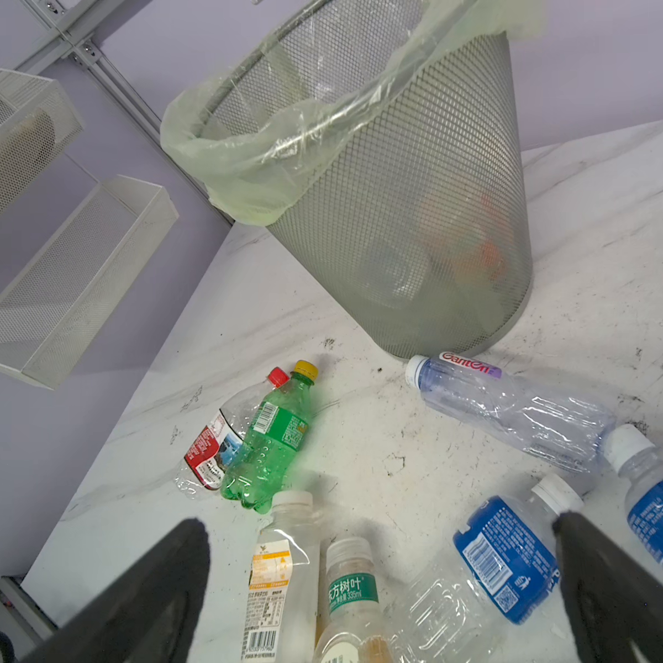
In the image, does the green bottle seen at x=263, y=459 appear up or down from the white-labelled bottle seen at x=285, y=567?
up

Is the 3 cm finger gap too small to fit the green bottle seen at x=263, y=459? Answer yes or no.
yes

